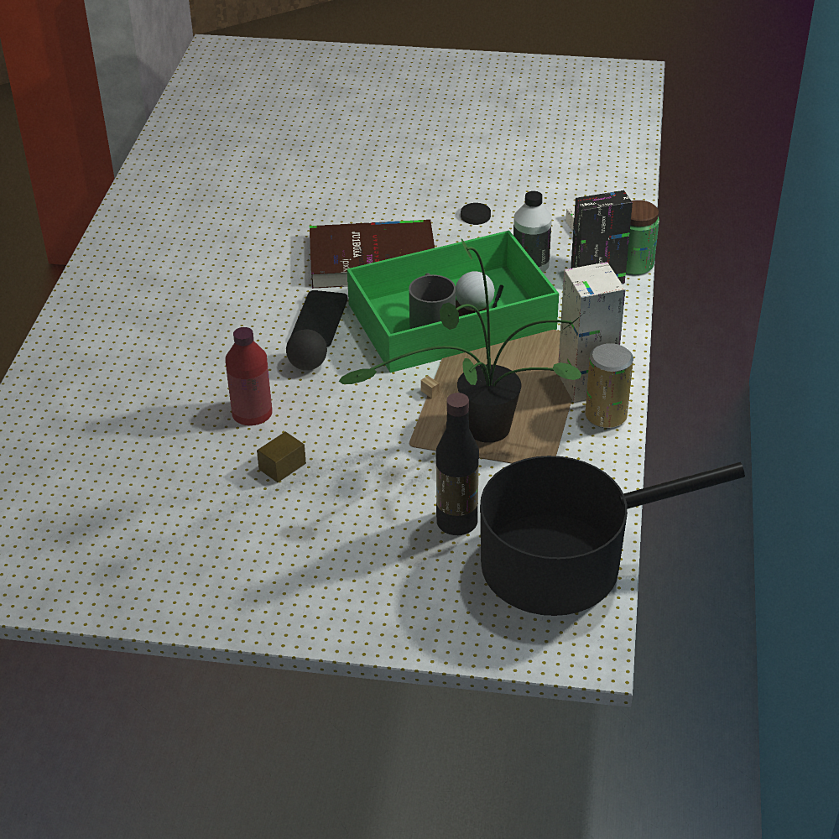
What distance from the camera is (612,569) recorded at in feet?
6.67

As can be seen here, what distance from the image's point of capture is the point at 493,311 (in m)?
2.44

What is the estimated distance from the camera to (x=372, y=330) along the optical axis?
8.094 ft

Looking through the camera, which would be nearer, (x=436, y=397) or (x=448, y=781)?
(x=436, y=397)

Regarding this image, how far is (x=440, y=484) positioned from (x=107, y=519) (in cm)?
49.6

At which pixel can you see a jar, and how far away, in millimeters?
(642,237), 2571 millimeters

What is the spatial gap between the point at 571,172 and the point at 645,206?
13.28 inches

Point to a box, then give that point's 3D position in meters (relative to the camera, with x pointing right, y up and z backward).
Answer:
(596, 320), at (0.269, 0.150, -2.272)

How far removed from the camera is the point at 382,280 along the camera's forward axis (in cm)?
256.3

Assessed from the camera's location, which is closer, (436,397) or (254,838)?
(436,397)

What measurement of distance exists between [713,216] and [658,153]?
56.50 inches

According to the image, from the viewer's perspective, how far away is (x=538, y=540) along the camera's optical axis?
7.019 feet

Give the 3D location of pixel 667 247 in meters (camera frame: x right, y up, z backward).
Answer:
(0.695, 0.481, -4.197)

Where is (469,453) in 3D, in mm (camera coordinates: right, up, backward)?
(69, -47, -2063)

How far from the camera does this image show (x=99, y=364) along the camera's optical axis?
246.0 cm

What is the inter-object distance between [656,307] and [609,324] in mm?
1746

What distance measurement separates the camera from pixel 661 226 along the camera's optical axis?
4278 mm

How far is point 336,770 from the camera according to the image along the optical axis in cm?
289.0

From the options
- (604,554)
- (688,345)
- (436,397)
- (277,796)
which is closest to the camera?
(604,554)
